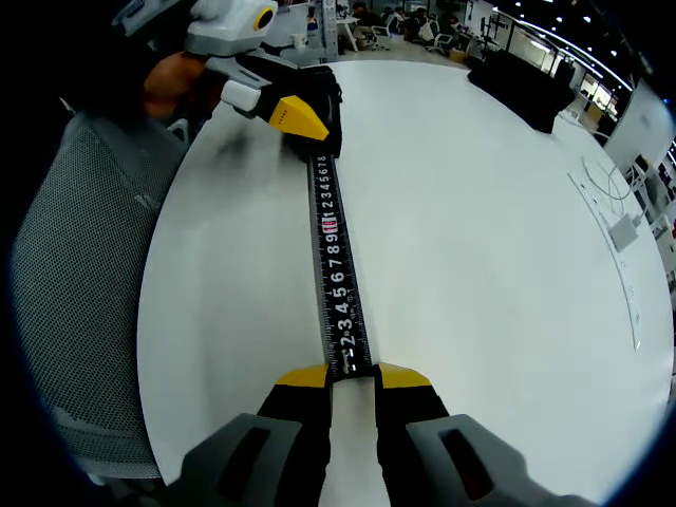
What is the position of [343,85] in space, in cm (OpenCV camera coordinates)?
(-0.5, -29.7, 29.7)

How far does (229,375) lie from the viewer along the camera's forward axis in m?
0.122

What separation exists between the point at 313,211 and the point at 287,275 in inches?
1.98

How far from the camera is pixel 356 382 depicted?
119mm

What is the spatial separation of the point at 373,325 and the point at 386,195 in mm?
104

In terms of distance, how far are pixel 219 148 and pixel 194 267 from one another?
176 millimetres

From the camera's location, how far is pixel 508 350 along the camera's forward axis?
11.8 centimetres

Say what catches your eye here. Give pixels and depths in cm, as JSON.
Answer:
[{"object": "numerals", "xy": [333, 255], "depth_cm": 14.2}, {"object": "case", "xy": [319, 100], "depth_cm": 15.5}]

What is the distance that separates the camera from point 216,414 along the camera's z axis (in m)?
0.109

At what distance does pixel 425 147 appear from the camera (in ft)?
0.679

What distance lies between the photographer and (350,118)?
23.7 centimetres

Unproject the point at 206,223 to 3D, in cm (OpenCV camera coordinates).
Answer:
(-13.1, -3.4, 17.8)

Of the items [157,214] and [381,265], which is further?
[157,214]

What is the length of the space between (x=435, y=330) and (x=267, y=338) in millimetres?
108

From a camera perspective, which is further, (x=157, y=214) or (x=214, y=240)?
(x=157, y=214)

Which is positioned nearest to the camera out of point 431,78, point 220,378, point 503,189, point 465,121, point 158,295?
point 220,378

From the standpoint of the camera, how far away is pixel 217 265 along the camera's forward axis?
159 millimetres

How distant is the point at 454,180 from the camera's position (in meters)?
0.185
